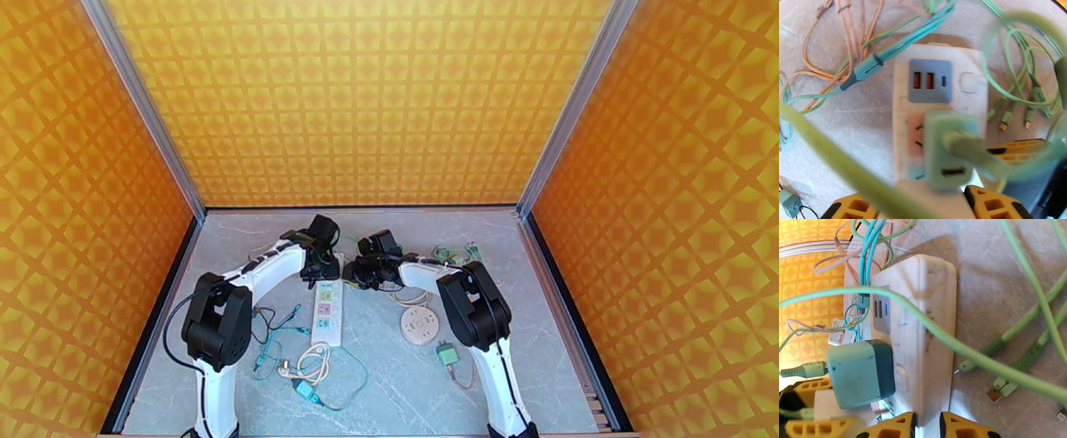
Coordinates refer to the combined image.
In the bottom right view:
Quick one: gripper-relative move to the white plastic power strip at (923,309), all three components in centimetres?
0.5 centimeters left, then 6.4 centimeters up, then 1.1 centimeters forward
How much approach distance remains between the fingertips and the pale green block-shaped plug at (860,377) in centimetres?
approximately 0.9 centimeters
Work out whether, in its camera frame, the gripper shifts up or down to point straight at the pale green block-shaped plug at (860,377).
up
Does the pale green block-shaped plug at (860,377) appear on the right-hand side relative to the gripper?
no
